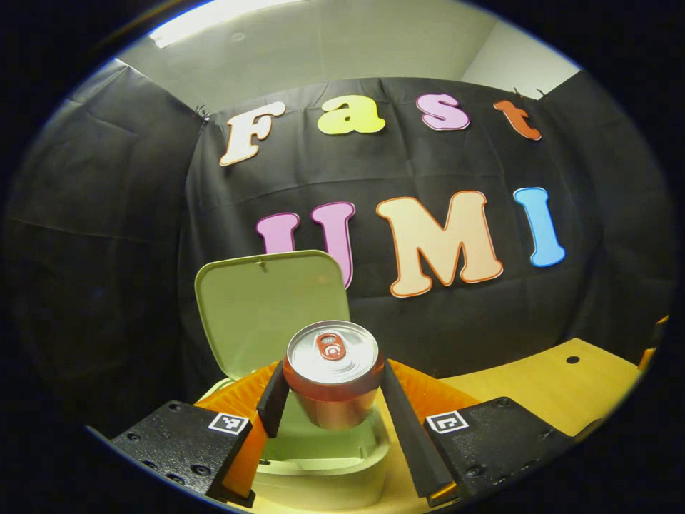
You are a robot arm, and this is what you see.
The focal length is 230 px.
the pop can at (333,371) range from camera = 11.4 centimetres
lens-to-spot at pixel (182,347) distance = 61.0 centimetres
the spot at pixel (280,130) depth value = 68.8 centimetres
